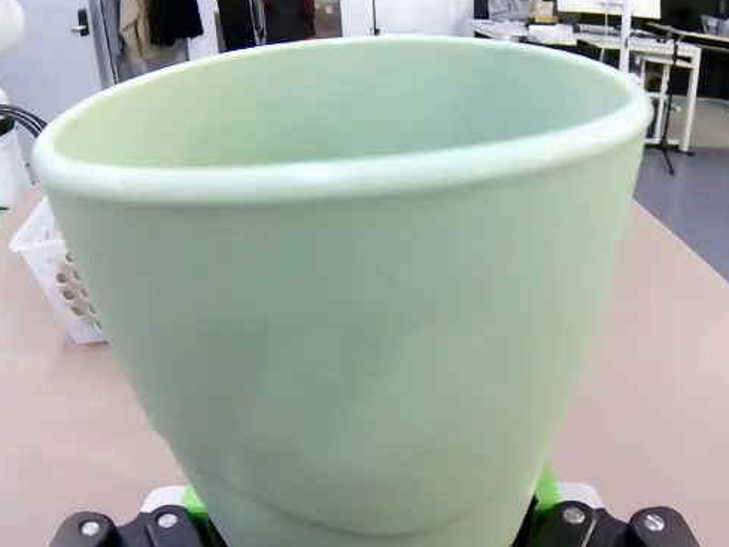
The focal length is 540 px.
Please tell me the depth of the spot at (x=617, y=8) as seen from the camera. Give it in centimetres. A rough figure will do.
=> Estimated at 243 centimetres.
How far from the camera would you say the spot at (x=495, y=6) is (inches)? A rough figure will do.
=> Depth: 128 inches.
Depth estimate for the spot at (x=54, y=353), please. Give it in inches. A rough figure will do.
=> Estimated at 11 inches.
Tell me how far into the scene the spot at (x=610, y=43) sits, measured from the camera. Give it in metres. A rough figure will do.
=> Depth: 2.50 metres.
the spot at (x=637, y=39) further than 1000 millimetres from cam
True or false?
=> true
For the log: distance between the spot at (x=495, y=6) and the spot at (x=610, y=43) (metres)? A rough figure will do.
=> Around 1.03 metres, point to point.
